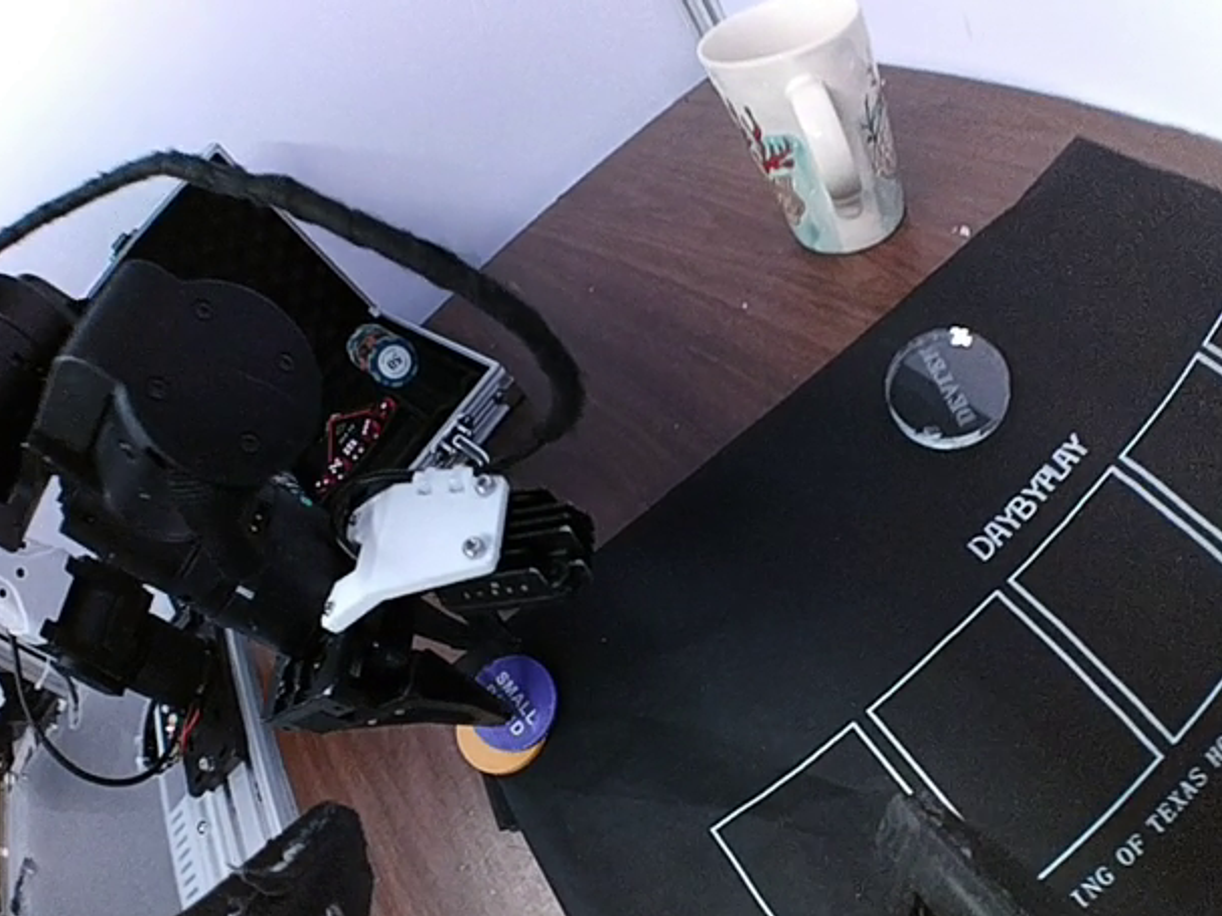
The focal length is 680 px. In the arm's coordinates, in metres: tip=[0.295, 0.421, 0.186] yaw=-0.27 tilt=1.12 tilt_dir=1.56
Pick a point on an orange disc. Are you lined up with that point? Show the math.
Orange disc: at (488, 759)
Going straight down, the gripper lands at: (842, 874)
Error right in the picture ≈ -0.153 m
Error up in the picture ≈ 0.065 m
Picture right, in the arm's axes = (cos(yaw), sin(yaw)) = (cos(-0.27), sin(-0.27)) = (0.964, -0.267)
Picture up, in the arm's axes = (-sin(yaw), cos(yaw)) = (0.267, 0.964)
Move = error right · picture right + error up · picture up = -0.153 · (0.964, -0.267) + 0.065 · (0.267, 0.964) = (-0.130, 0.104) m
Target = tip + move = (0.295, 0.421) + (-0.130, 0.104) = (0.165, 0.525) m
Length of the move = √((-0.130)² + 0.104²) = 0.166 m
Lined up (within 0.02 m)? 0.166 ≥ 0.02, so no
